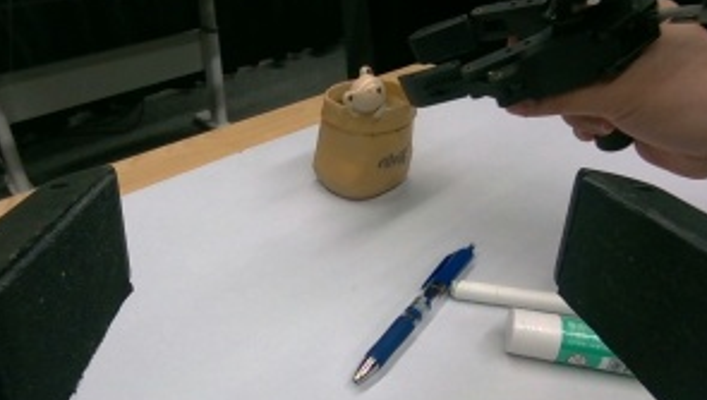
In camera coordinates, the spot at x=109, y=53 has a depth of 1.693 m.
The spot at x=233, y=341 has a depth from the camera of 0.303 m.
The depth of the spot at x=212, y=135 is 0.576 m.
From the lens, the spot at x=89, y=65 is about 1.644 m away.
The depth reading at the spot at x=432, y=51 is 0.367 m.
